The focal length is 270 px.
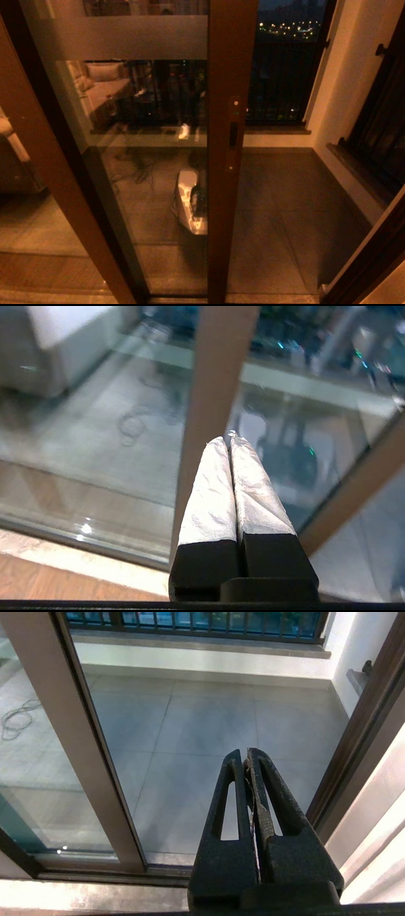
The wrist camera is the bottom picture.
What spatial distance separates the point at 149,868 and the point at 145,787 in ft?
1.39

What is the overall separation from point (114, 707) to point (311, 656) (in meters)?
1.43

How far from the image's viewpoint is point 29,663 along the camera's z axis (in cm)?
48.2

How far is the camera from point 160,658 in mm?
1986

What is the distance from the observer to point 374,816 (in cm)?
49.4

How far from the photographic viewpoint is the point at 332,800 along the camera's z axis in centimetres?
62.6

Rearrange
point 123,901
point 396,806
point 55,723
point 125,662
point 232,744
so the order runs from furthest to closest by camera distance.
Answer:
point 125,662, point 232,744, point 123,901, point 55,723, point 396,806

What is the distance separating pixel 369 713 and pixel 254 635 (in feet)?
5.65

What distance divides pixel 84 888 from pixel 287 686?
5.828 feet

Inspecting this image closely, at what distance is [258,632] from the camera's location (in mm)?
1972

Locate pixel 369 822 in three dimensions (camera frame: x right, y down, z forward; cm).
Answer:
(33.5, 11.8, 51.2)

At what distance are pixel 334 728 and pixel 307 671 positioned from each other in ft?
1.94

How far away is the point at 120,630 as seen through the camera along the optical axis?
6.483 feet

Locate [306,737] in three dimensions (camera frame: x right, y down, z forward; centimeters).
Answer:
(63.8, -15.9, 159.4)

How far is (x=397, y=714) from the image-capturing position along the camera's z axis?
0.40m

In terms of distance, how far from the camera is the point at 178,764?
4.830 ft

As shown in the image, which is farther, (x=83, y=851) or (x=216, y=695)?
(x=216, y=695)

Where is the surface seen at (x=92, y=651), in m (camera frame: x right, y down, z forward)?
(-0.783, -0.809, 1.984)

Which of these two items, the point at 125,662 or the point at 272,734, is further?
the point at 125,662

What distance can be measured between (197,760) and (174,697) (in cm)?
61.9

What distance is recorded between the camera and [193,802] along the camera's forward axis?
129.8cm

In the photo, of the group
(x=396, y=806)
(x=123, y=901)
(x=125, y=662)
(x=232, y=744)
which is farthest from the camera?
(x=125, y=662)

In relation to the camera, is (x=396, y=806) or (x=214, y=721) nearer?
(x=396, y=806)
